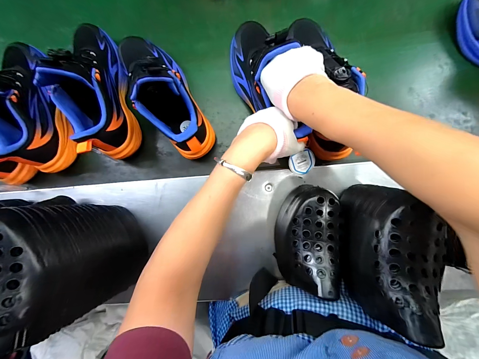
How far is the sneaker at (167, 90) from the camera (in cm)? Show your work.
Edge pixels: (130, 36), (196, 159)
Physical span across the view ≈ 24.3 cm
Span in the image = √((196 − 130)² + (159 − 36)²) = 140 px
Focal length ≈ 210 px
Distance from the camera = focal length × physical span / span in the image = 210 × 24.3 / 140 = 36.5 cm
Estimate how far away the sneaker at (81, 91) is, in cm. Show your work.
Edge pixels: (59, 49), (126, 158)
Physical span across the view ≈ 22.4 cm
Span in the image = √((126 − 59)² + (158 − 49)²) = 128 px
Distance from the camera = focal length × physical span / span in the image = 210 × 22.4 / 128 = 36.8 cm
